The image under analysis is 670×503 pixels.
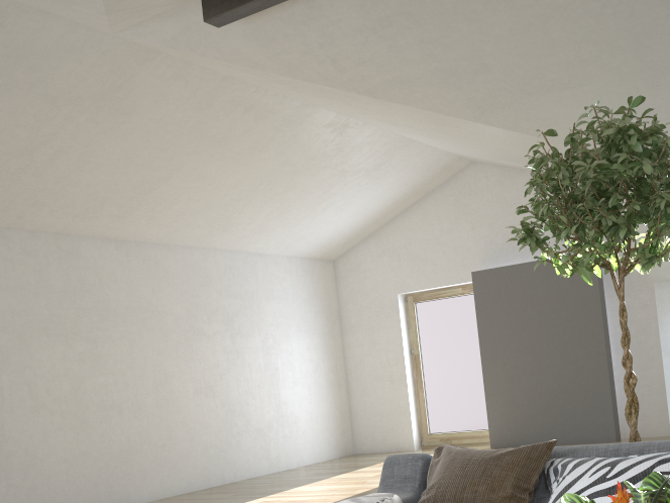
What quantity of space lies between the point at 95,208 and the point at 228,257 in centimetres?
243

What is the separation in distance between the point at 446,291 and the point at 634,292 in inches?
102

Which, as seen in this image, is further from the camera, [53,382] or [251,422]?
[251,422]

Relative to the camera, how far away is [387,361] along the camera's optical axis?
12.3 m

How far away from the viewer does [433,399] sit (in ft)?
39.6

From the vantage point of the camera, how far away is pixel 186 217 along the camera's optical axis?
9.80 m

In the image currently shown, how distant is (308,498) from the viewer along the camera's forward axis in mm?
8022

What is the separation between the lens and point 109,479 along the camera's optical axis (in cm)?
888

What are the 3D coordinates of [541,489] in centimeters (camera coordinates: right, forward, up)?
(76, 319, -87)

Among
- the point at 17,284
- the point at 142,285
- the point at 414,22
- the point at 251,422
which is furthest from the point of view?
the point at 251,422

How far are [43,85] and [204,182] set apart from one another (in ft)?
8.26

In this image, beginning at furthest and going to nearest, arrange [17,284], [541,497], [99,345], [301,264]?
[301,264], [99,345], [17,284], [541,497]

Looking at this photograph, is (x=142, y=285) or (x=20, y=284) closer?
(x=20, y=284)

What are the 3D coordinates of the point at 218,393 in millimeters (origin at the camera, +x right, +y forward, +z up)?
(-1362, 10415, -1656)

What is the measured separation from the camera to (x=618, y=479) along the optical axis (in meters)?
2.85

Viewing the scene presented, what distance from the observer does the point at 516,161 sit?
33.5ft

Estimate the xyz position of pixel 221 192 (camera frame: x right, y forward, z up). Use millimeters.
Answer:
(-1187, 9627, 604)

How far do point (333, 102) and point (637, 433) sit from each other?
5.20m

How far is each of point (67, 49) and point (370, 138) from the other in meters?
3.96

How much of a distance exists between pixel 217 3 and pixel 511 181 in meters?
6.13

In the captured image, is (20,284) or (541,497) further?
(20,284)

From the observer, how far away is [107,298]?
9.33 metres

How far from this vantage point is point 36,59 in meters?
6.69
